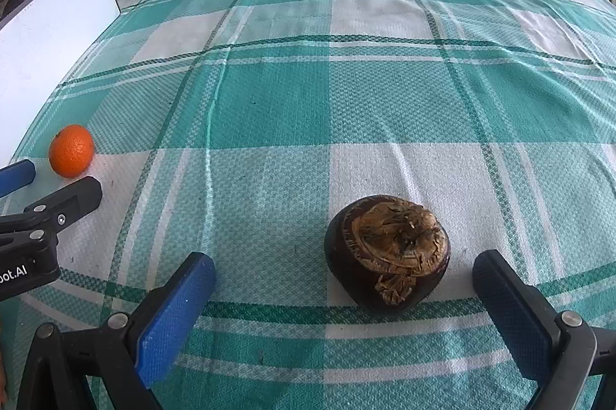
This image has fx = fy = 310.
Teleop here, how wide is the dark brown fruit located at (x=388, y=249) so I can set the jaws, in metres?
0.038 metres
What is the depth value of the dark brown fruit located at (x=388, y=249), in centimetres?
9.2 centimetres
